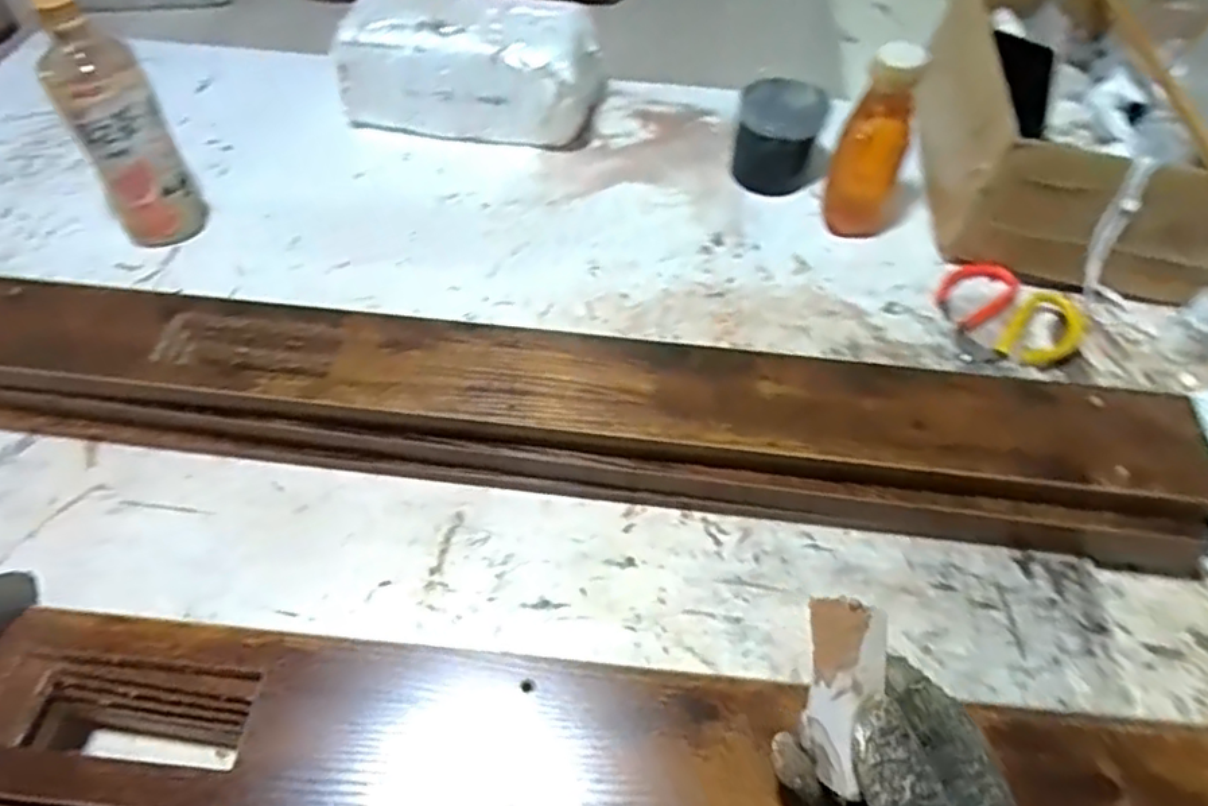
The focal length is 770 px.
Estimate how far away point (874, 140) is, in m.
0.632
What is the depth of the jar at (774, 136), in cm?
72.7
